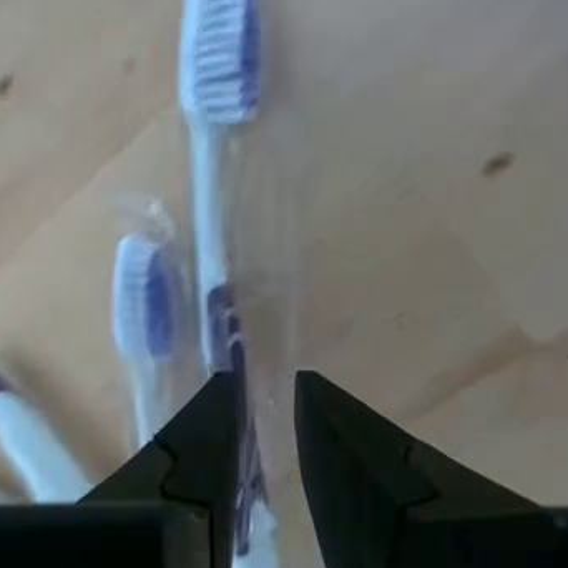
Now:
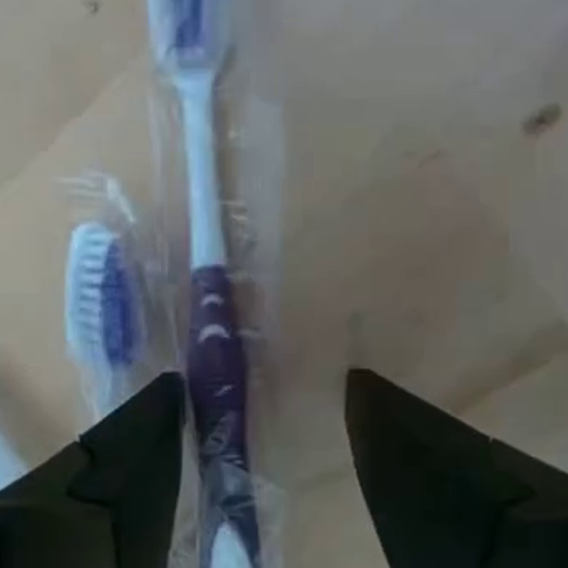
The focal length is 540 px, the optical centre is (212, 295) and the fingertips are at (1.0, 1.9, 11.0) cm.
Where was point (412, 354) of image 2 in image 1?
[397, 353]
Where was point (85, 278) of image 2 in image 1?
[131, 281]
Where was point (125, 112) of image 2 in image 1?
[155, 152]
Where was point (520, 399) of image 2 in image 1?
[486, 394]
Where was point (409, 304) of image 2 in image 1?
[394, 312]
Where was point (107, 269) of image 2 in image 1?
[150, 274]
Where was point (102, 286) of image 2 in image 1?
[146, 288]
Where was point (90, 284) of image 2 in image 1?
[135, 287]
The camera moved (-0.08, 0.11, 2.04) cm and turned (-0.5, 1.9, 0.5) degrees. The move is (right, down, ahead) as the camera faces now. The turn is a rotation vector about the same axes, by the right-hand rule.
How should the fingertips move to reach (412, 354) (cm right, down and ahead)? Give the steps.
Same point in image 1: (397, 353)
Lens distortion: small
Without the rotation = (397, 353) rotated by (0.5, -1.9, -0.5) degrees = (378, 346)
Disparity in x = 378 - 412 = -34 px
Pixels from centre = 378 - 212 = 166 px
Depth = (focal length * move right - pixels from centre * move ahead) / disparity = (540 * (-0.08) - 166 * 2.04) / (-34) = (-43.2 - 338.64) / (-34) = -381.84 / (-34) = 11.2 cm
Right of the camera = (x - centre x) * depth / focal length = (412 - 212) * 11.2 / 540 = 4.1 cm
Down from the camera = (y - centre y) * depth / focal length = (354 - 295) * 11.2 / 540 = 1.2 cm
From the fingertips = (right, down, depth) - fingertips = (4.1, 1.2, 11.2) - (1.0, 1.9, 11.0) = (3.1, -0.7, 0.2) cm
Between the fingers? maybe
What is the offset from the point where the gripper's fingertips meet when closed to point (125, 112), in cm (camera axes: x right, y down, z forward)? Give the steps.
Same point in image 1: (155, 152)
Lens distortion: small
Without the rotation = (155, 152) rotated by (0.5, -1.9, -0.5) degrees = (135, 147)
Disparity in y = 147 - 112 = 35 px
Pixels from centre = 147 - 295 = -148 px
Depth = (focal length * move down - pixels from centre * move ahead) / disparity = (540 * 0.11 - (-148) * 2.04) / 35 = (59.4 - (-301.92)) / 35 = 361.32 / 35 = 10.3 cm
Right of the camera = (x - centre x) * depth / focal length = (125 - 212) * 10.3 / 540 = -1.7 cm
Down from the camera = (y - centre y) * depth / focal length = (112 - 295) * 10.3 / 540 = -3.5 cm
From the fingertips = (right, down, depth) - fingertips = (-1.7, -3.5, 10.3) - (1.0, 1.9, 11.0) = (-2.7, -5.4, -0.7) cm
Between the fingers? no
